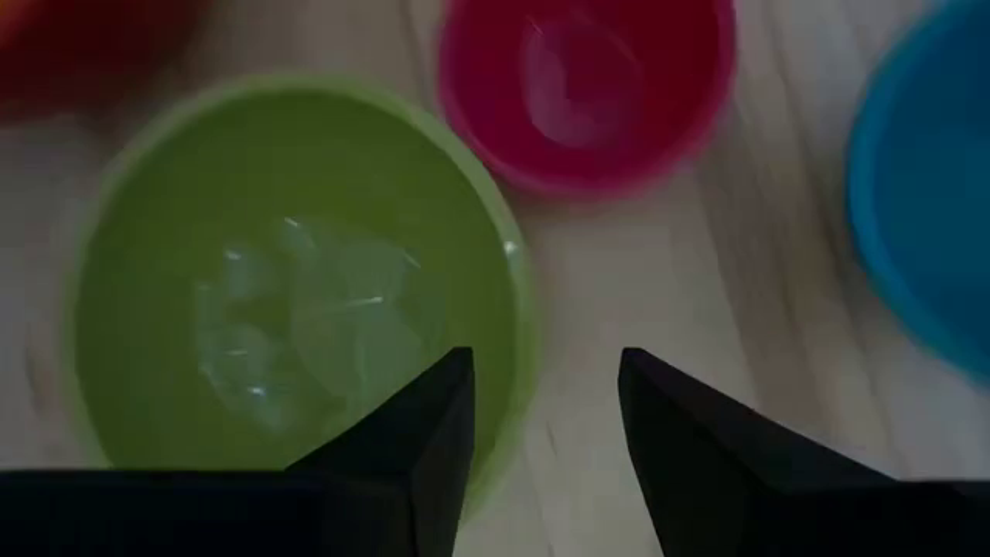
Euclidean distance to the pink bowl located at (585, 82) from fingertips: 17.7 centimeters
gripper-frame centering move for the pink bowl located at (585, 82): 3.1 centimeters to the right / 6.1 centimeters up
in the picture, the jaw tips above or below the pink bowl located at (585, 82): below
